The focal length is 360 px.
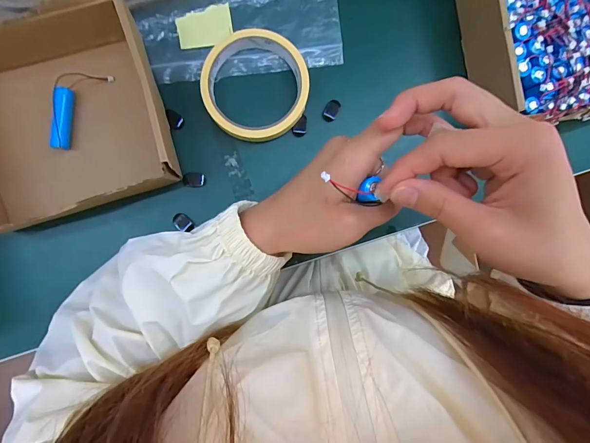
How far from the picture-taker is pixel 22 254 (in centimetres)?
31.1

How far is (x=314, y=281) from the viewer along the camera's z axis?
43.4 cm

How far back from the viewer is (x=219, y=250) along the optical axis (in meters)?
0.239

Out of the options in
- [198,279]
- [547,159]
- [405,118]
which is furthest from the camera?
[198,279]

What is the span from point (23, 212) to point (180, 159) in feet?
0.469

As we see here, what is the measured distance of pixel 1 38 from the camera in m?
0.264

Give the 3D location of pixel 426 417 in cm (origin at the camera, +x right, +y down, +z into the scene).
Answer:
(5.9, 8.7, 16.2)

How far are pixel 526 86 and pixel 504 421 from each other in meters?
0.267

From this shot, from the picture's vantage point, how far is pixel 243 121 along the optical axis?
34.1 centimetres

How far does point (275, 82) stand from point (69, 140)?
189mm

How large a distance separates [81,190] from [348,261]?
298 mm

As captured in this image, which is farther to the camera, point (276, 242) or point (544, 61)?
point (544, 61)

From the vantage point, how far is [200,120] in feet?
1.065

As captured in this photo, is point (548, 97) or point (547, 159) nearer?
point (547, 159)

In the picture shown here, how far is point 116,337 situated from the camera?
252 mm

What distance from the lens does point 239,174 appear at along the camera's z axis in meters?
0.328

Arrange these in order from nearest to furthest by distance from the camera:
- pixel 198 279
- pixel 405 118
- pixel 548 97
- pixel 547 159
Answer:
1. pixel 547 159
2. pixel 405 118
3. pixel 198 279
4. pixel 548 97

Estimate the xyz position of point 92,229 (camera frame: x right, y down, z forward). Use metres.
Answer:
(-0.187, 0.007, 0.325)

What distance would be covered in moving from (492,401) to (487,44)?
0.288 metres

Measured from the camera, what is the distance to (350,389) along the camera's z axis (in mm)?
179

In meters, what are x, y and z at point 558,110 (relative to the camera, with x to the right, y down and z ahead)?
(0.215, -0.091, 0.299)

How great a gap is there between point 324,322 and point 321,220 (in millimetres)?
62
